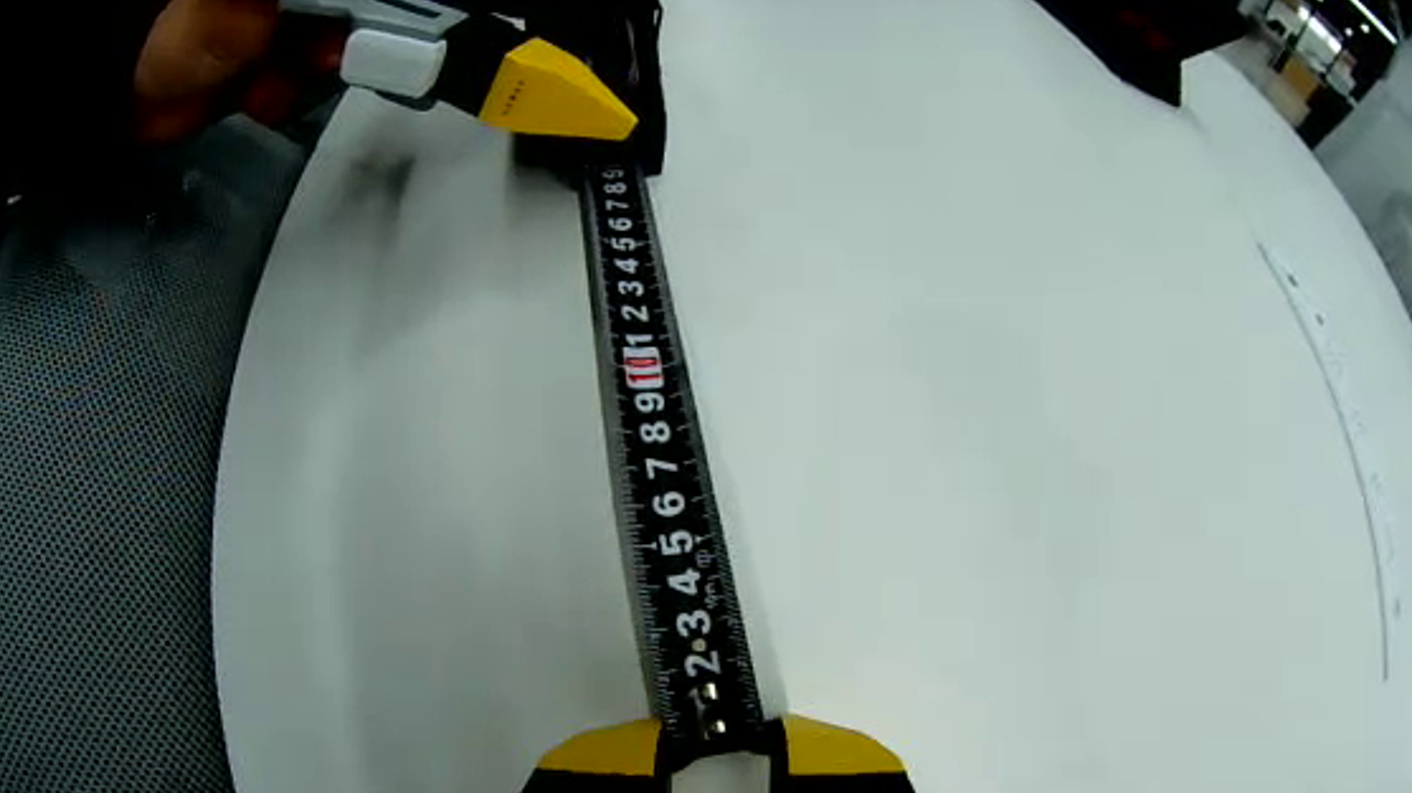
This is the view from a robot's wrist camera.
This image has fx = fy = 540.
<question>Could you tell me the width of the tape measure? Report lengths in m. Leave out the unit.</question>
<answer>0.022</answer>
